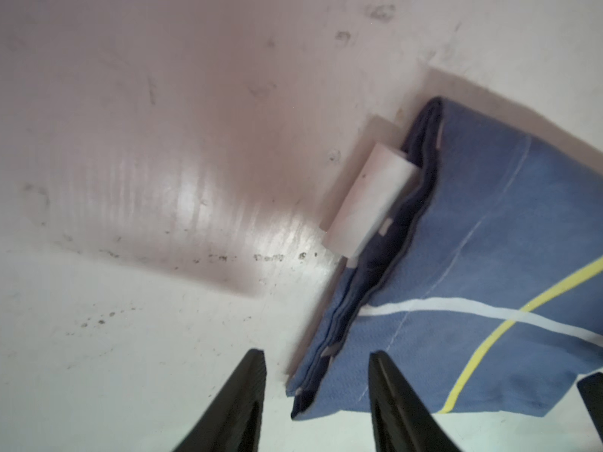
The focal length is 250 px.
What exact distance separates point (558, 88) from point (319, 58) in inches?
3.21

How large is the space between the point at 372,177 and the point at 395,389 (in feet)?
0.198

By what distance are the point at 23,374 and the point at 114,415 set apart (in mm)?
47

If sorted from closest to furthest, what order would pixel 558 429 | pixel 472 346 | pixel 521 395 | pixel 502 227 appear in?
1. pixel 502 227
2. pixel 472 346
3. pixel 521 395
4. pixel 558 429

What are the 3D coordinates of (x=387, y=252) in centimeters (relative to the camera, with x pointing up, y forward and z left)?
(-1.0, 9.8, -3.5)

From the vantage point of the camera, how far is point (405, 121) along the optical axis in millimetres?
80

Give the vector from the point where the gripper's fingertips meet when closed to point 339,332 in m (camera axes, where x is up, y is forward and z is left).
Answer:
(0.002, 0.024, -0.013)

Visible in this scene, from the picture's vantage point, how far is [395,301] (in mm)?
108

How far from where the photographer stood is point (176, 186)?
0.272 feet

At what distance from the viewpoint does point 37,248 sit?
0.088 metres

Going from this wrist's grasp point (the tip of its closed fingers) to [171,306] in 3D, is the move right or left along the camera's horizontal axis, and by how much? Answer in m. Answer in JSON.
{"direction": "left", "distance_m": 0.059}

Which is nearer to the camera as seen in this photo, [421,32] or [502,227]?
[421,32]

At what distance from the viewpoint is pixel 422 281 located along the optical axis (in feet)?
0.337

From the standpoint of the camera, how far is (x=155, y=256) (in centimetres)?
9.5

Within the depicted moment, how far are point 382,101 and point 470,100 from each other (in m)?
0.030

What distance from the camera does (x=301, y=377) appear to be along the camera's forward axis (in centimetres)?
14.0

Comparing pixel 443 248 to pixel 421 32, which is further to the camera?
pixel 443 248

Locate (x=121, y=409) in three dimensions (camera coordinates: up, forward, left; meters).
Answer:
(-0.091, 0.141, 0.094)

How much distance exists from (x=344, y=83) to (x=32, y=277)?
0.122m

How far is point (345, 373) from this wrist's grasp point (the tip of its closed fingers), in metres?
0.038

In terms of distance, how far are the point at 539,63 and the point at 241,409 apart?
0.133 metres

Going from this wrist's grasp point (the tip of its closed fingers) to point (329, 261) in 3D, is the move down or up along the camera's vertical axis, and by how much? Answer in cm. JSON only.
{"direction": "up", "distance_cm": 3.5}

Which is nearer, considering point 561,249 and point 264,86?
point 264,86

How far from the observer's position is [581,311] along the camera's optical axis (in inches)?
4.95

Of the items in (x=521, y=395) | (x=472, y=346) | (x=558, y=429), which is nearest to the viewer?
(x=472, y=346)

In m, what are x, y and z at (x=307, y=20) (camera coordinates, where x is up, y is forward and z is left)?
(0.050, 0.064, -0.002)

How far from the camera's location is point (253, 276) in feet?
0.346
